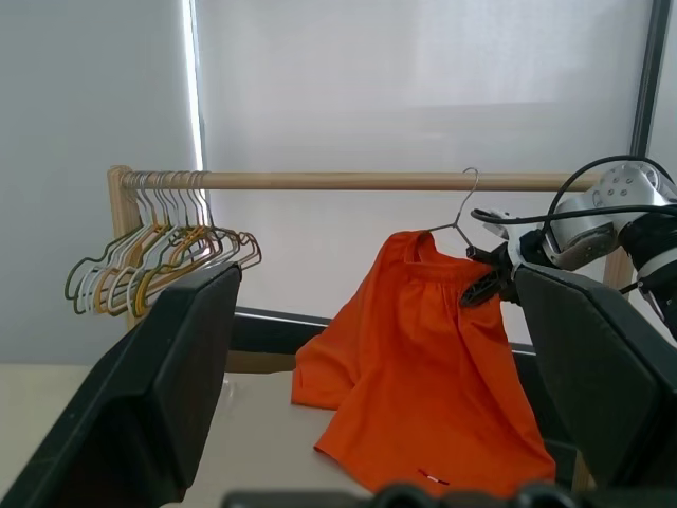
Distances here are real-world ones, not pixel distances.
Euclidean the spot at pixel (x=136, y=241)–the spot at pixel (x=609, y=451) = 74.5 cm
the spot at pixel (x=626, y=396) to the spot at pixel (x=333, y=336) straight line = 62.3 cm
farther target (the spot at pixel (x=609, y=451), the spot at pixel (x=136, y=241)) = the spot at pixel (x=136, y=241)
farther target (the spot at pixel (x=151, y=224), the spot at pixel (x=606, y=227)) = the spot at pixel (x=151, y=224)
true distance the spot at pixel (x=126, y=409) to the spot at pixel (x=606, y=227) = 42.5 cm
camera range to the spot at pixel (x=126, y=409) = 6.2 cm
